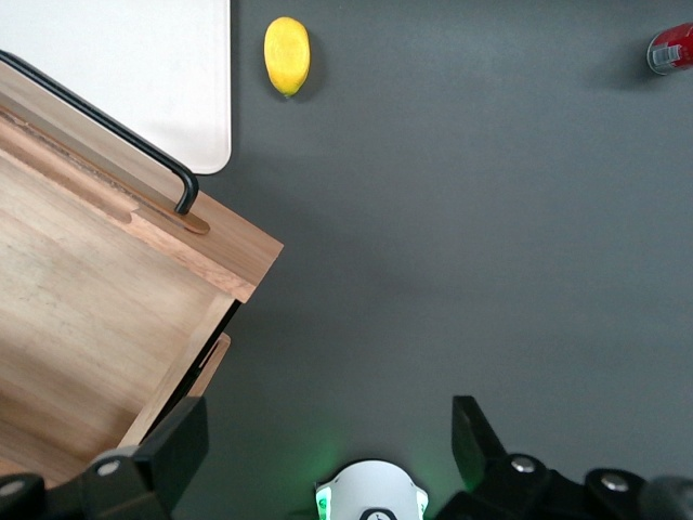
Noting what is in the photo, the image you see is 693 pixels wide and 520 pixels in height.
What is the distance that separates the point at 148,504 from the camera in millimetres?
79

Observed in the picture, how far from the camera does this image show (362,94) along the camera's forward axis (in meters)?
0.54

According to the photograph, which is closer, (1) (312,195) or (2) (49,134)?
(2) (49,134)

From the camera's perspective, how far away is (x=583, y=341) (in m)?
0.65

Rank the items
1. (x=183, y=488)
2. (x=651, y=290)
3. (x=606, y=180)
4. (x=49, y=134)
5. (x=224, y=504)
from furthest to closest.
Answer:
(x=224, y=504)
(x=651, y=290)
(x=606, y=180)
(x=49, y=134)
(x=183, y=488)

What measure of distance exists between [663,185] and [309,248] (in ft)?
1.67

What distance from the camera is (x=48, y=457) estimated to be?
1.340 feet

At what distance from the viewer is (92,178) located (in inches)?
10.72

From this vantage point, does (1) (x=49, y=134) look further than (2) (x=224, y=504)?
No

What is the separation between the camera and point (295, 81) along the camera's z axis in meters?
0.50

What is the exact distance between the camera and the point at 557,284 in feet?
2.04

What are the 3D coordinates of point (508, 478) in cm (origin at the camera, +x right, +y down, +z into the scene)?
(3.4, 4.8, 9.0)

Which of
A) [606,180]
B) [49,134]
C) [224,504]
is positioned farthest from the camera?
[224,504]

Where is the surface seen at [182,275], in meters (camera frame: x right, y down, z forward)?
(-0.153, 0.014, 0.377)

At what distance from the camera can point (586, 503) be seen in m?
0.09

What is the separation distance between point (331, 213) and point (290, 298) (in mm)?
139

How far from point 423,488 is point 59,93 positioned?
745 millimetres

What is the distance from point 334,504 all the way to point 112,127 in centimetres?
60.8

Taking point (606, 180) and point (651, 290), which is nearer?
point (606, 180)

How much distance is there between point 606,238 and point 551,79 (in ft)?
0.79

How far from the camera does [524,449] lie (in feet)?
2.30

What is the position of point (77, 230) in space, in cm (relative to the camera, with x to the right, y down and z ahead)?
(-24.3, -2.7, 36.7)

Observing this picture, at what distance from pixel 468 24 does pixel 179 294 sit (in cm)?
47.0
